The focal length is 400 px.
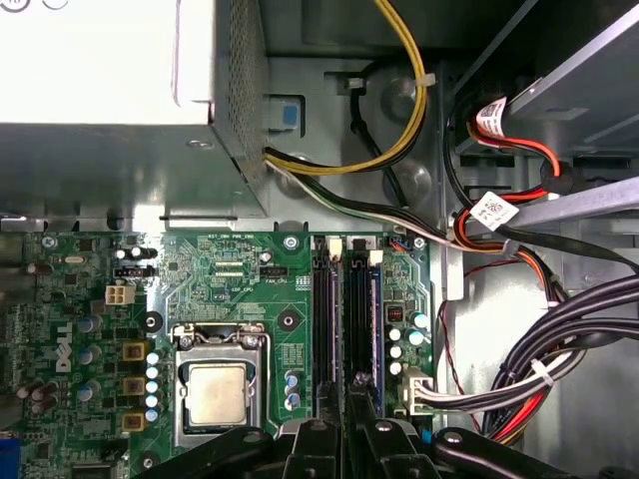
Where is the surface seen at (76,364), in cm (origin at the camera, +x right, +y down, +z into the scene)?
(-13.1, 6.5, 21.2)

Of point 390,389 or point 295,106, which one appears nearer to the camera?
point 390,389

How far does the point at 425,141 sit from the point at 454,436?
0.183 meters

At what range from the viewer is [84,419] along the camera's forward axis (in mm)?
210

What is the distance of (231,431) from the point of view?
10.1 cm

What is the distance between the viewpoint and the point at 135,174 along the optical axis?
124 millimetres

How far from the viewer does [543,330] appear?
0.173 metres

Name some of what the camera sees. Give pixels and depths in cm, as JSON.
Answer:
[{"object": "processor", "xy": [217, 393], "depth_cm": 20.9}]

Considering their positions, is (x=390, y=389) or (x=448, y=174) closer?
(x=448, y=174)

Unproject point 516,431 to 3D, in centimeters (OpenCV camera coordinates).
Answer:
(8.5, 8.0, 16.9)

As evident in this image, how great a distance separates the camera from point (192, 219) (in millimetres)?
225

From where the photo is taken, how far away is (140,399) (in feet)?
0.691

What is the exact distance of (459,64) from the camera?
238 mm

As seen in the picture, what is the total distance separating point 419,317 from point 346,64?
157mm

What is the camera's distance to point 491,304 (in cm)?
24.2

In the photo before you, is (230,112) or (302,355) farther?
(302,355)

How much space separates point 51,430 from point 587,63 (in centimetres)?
29.3

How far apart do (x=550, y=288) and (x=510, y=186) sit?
0.237 feet
